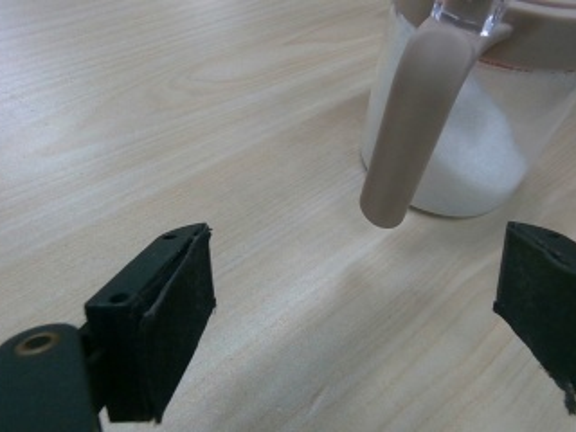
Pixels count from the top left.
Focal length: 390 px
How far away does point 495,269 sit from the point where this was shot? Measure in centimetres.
Roughly 15.8 cm.

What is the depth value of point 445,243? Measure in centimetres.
Close to 16.6 cm.

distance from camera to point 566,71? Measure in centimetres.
Point 566,71 sits about 11.1 cm away.

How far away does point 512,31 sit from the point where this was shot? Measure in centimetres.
10.3 cm or so.

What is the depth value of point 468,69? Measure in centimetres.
It's about 9.8 cm away.

